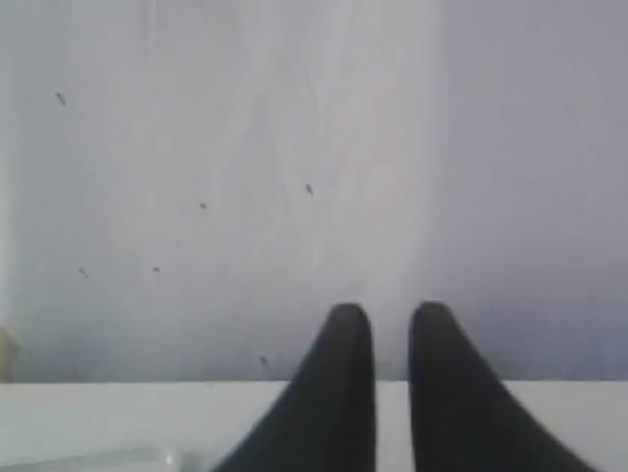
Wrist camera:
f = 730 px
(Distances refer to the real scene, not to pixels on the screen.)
* **Distance (pixel column 321, row 56, pixel column 129, row 120):** 0.171 metres
* **true distance pixel column 351, row 342 to pixel column 176, row 17:** 0.506 metres
* **pixel column 212, row 248 camera depth:** 0.664 metres
* **depth of pixel column 70, row 401:** 0.714 metres
* **range pixel column 583, row 457 to pixel column 212, row 248:** 0.348 metres
* **deeper of pixel column 351, row 342 and pixel column 129, row 120:** Pixel column 129, row 120
* **camera range to pixel column 321, row 56:** 0.558 metres
* **pixel column 583, row 457 distance from viewpoint:** 0.550 metres
